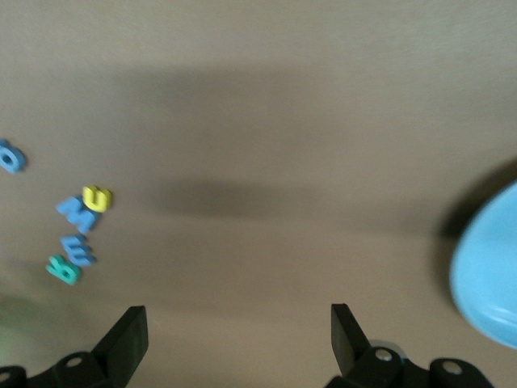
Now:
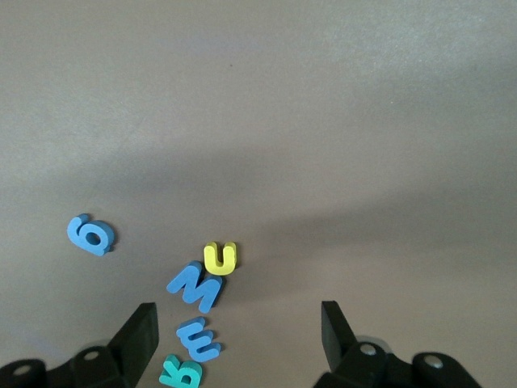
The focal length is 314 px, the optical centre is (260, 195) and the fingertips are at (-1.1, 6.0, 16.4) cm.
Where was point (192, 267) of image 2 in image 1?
[74, 199]
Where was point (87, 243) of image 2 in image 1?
[3, 162]
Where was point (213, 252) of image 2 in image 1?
[90, 193]
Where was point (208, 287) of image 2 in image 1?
[86, 216]
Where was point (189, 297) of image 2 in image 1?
[71, 218]
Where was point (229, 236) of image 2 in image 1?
[109, 183]
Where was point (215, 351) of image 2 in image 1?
[87, 261]
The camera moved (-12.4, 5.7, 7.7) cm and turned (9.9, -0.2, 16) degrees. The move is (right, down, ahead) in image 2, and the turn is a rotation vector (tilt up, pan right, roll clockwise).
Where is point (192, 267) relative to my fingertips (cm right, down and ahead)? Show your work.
In image 1: (74, 199)
Lens distortion: small
Without the rotation = (74, 199) rotated by (-9.9, 0.2, -16) degrees = (86, 306)
Parallax in x = 86 - 192 = -106 px
Pixels from centre = 86 - 260 = -174 px
Depth = (focal length * move right - pixels from centre * move ahead) / parallax = (314 * (-12.4) - (-174) * 7.7) / (-106) = (-3893.6 - (-1339.8)) / (-106) = -2553.8 / (-106) = 24.1 cm
Right of the camera = (x - centre x) * depth / focal length = (192 - 260) * 24.1 / 314 = -5.2 cm
Down from the camera = (y - centre y) * depth / focal length = (267 - 195) * 24.1 / 314 = 5.5 cm
Offset = (right, down, depth) - fingertips = (-5.2, 5.5, 24.1) - (-1.1, 6.0, 16.4) = (-4.1, -0.5, 7.7) cm
Between the fingers? no
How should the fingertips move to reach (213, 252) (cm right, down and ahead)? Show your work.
In image 1: (90, 193)
Lens distortion: small
Without the rotation = (90, 193) rotated by (-9.9, 0.2, -16) degrees = (101, 295)
Parallax in x = 101 - 213 = -112 px
Pixels from centre = 101 - 260 = -159 px
Depth = (focal length * move right - pixels from centre * move ahead) / parallax = (314 * (-12.4) - (-159) * 7.7) / (-112) = (-3893.6 - (-1224.3)) / (-112) = -2669.3 / (-112) = 23.8 cm
Right of the camera = (x - centre x) * depth / focal length = (213 - 260) * 23.8 / 314 = -3.6 cm
Down from the camera = (y - centre y) * depth / focal length = (252 - 195) * 23.8 / 314 = 4.3 cm
Offset = (right, down, depth) - fingertips = (-3.6, 4.3, 23.8) - (-1.1, 6.0, 16.4) = (-2.5, -1.7, 7.4) cm
Between the fingers? no
